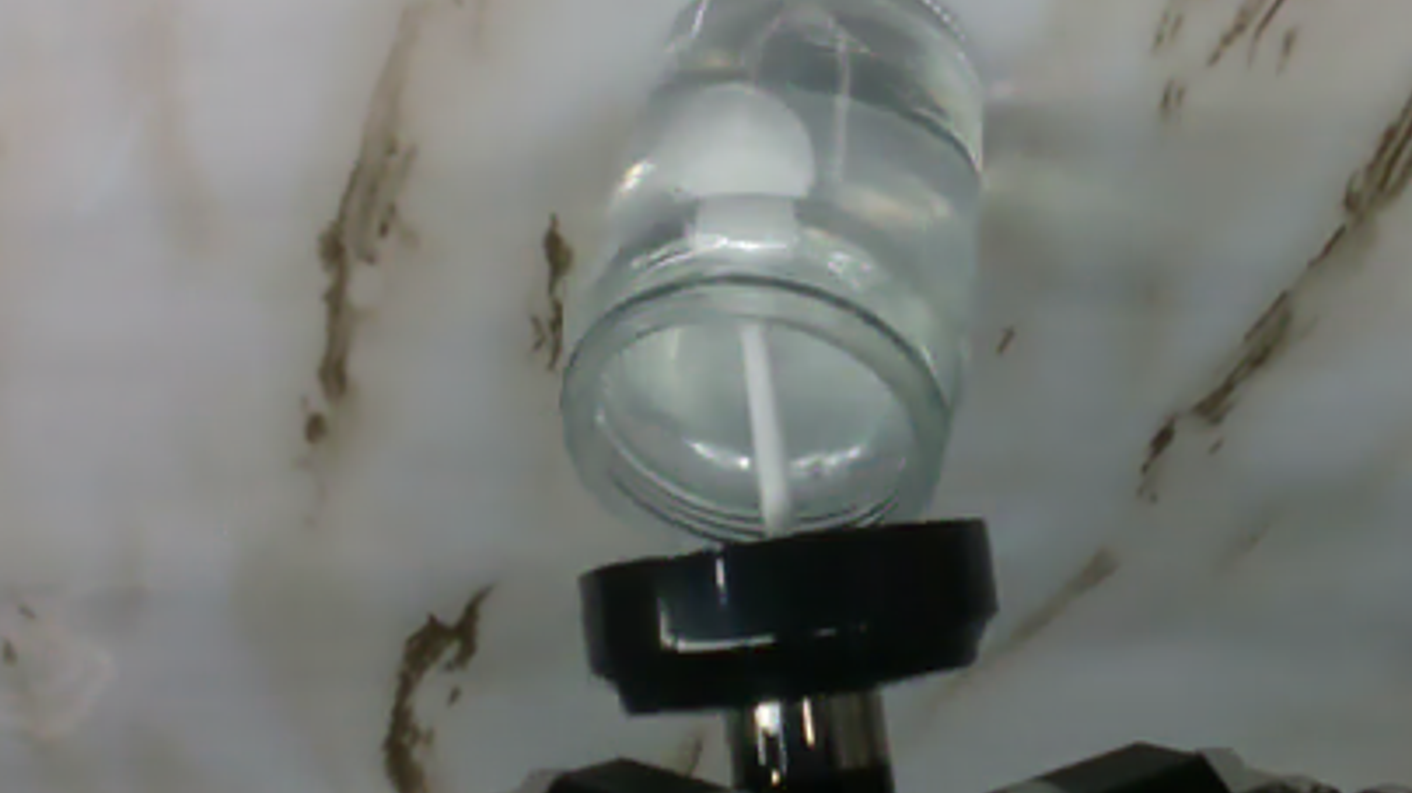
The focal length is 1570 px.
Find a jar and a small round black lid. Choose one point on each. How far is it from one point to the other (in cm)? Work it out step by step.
Jar: at (770, 358), depth ≈ 24.0 cm
Small round black lid: at (840, 609), depth ≈ 21.9 cm
Gap in the image plane ≈ 3.6 cm
Depth gap = 24.0 - 21.9 = 2.1 cm
Straight-line distance = sqrt(gap in the image plane^2 + depth gap^2) = sqrt(3.6^2 + 2.1^2) = 4.2 cm
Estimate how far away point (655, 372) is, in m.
0.242
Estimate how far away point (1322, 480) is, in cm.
37.2
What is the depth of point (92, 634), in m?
0.445
